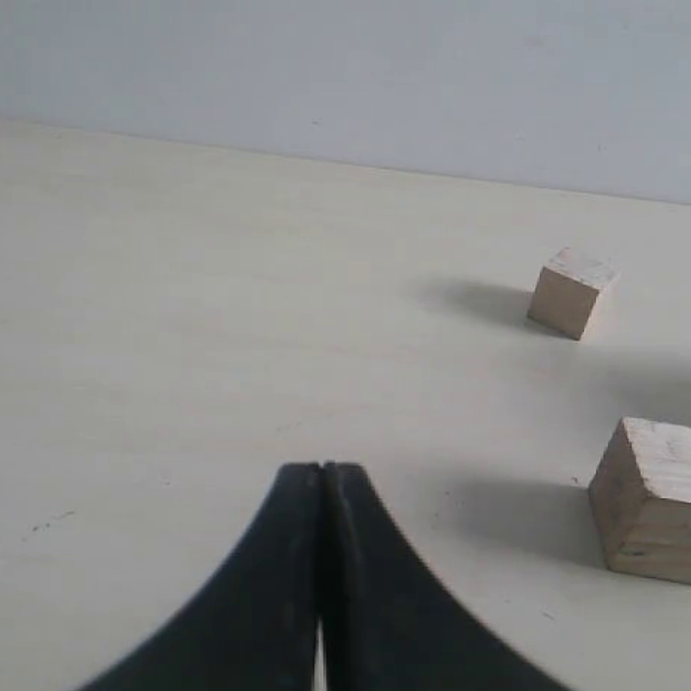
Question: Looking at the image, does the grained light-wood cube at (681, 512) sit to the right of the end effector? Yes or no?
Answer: Yes.

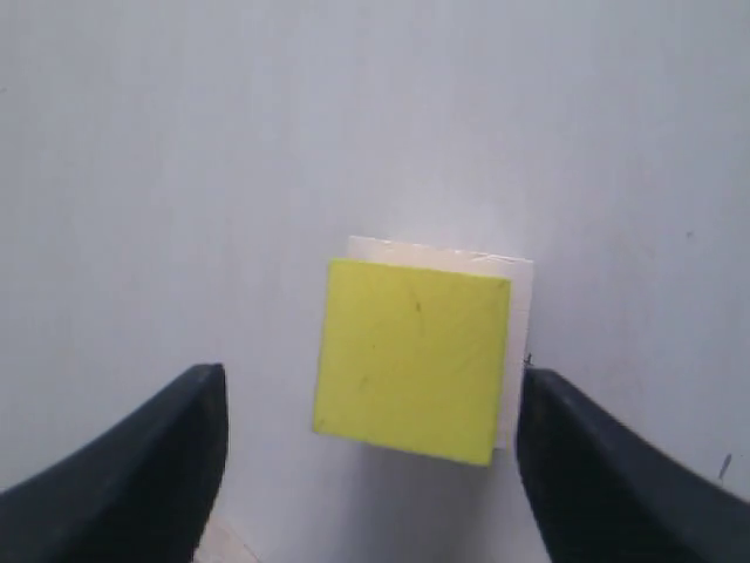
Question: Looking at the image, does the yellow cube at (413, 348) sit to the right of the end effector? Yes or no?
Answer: Yes.

